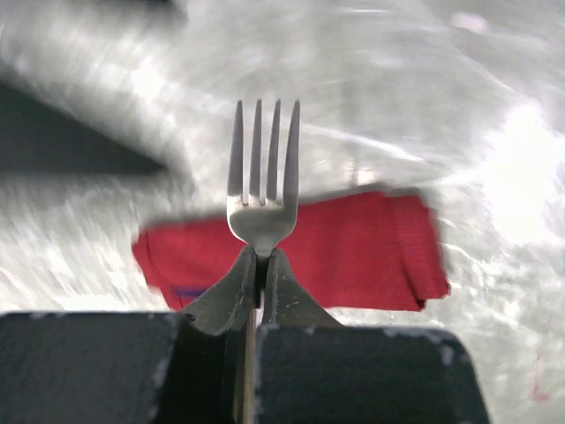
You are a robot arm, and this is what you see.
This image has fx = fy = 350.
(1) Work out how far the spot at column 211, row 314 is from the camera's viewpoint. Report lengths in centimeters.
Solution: approx. 7.7cm
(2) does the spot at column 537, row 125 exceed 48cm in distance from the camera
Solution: no
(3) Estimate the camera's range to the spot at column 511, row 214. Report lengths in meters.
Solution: approx. 0.221m
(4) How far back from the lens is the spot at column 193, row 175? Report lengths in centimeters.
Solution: approx. 29.4cm
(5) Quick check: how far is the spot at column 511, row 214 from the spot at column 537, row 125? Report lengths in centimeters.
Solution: approx. 5.6cm
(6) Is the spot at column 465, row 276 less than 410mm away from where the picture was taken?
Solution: yes
